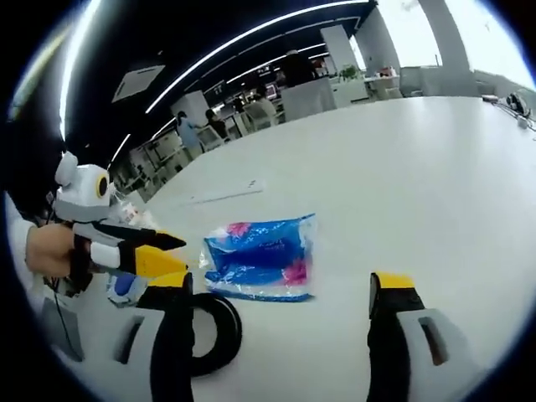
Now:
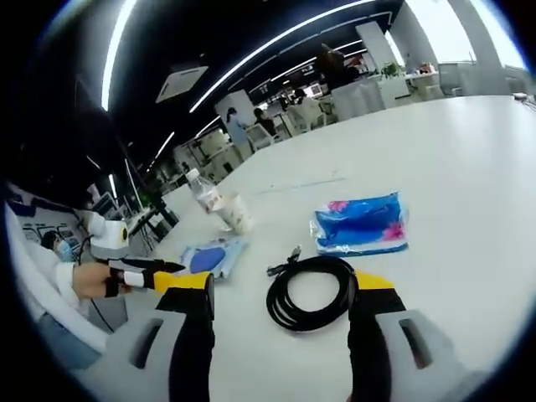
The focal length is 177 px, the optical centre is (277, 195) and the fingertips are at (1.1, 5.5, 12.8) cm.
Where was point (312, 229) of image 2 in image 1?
[202, 259]
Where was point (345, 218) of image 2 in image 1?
[234, 250]
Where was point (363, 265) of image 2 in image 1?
[252, 313]
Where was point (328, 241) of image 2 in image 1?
[219, 275]
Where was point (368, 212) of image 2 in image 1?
[262, 245]
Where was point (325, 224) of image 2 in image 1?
[216, 253]
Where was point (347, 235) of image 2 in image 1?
[240, 271]
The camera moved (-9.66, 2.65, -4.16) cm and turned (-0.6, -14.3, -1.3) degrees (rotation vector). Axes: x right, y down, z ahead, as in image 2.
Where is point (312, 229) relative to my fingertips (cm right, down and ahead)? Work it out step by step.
Match in image 1: (202, 259)
Lens distortion: too large to triangulate
Depth ≈ 25.7 cm
Right of the camera ≈ 5.3 cm
Down from the camera ≈ 5.2 cm
From the fingertips = (right, down, depth) − fingertips = (5.3, 5.2, 25.7) − (1.1, 5.5, 12.8) = (4.2, -0.3, 12.9) cm
Would the fingertips close on that exact spot? no
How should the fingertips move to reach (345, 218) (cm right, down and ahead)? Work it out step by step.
Match in image 1: (234, 250)
Lens distortion: too large to triangulate
Depth ≈ 23.5 cm
Right of the camera ≈ 9.5 cm
Down from the camera ≈ 3.2 cm
From the fingertips = (right, down, depth) − fingertips = (9.5, 3.2, 23.5) − (1.1, 5.5, 12.8) = (8.4, -2.3, 10.7) cm
Would the fingertips close on that exact spot? no
